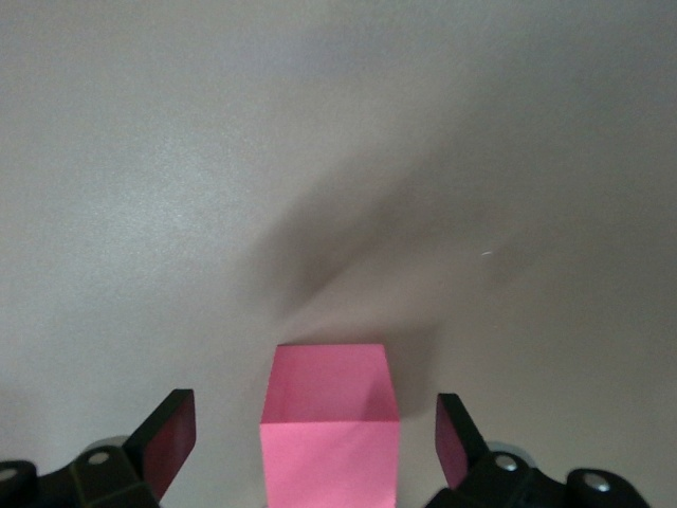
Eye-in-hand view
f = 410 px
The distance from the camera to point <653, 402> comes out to 0.246 m.
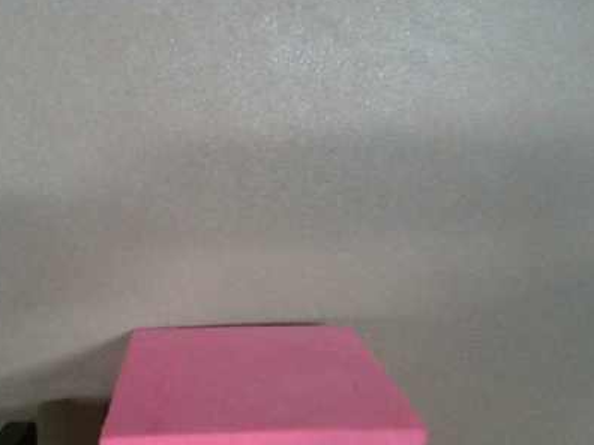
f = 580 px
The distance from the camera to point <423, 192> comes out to 0.179 m.
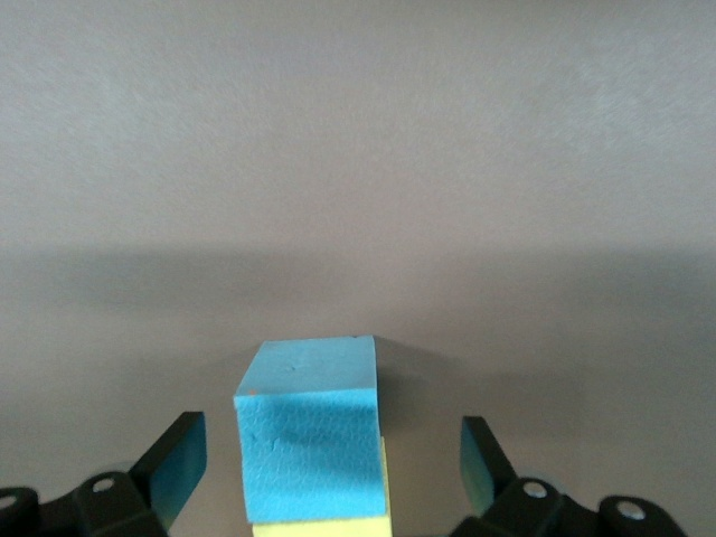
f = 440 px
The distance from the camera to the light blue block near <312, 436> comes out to 0.176 m.
